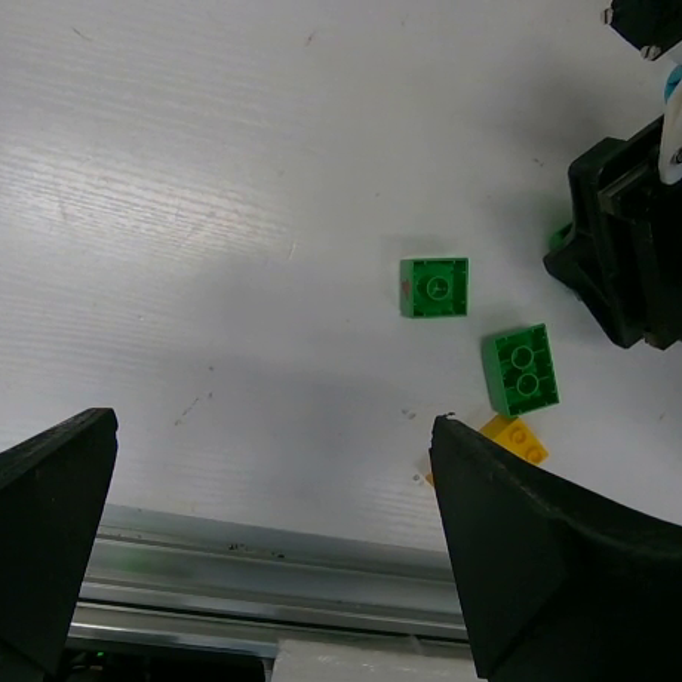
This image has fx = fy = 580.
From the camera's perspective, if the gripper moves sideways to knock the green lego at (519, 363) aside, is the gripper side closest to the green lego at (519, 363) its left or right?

right

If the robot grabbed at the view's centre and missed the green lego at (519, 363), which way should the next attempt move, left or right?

right

